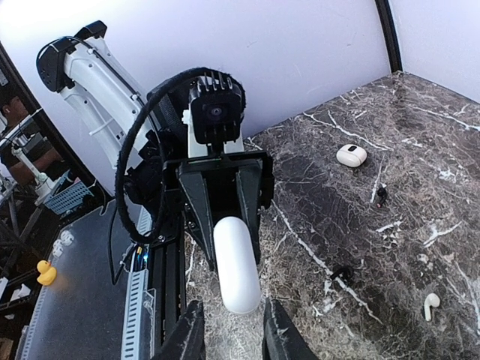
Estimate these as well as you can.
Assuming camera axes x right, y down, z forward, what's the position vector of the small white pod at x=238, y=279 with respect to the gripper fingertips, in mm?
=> [3, 5, 46]
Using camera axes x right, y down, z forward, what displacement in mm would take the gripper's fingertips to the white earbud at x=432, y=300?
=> [219, 80, 109]
